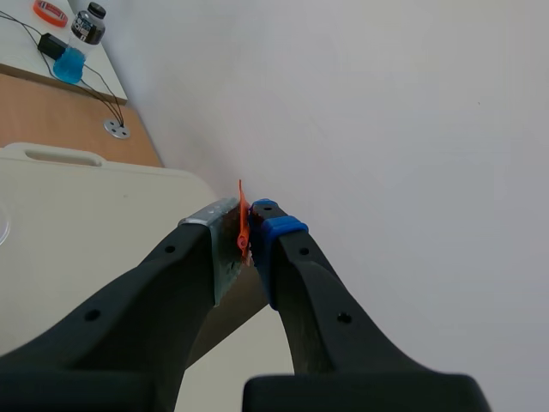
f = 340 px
Query: Tell me the distance between pixel (31, 137) and pixel (354, 101). Give it in cm.
Result: 69.7
Query: How far is pixel (495, 25) from me, looking through this camera? Give it in cm.
Result: 52.2
Query: Depth check: which is nearer the camera, pixel (520, 99) or pixel (177, 50)?
Result: pixel (520, 99)
Query: What is the depth value of pixel (16, 233)? Give it in cm.
Result: 37.1
Query: Does pixel (31, 137) lie beyond 100 centimeters of the camera? True or false?
Result: false
Query: depth from camera for pixel (354, 101)
Give it in cm.
Result: 65.7
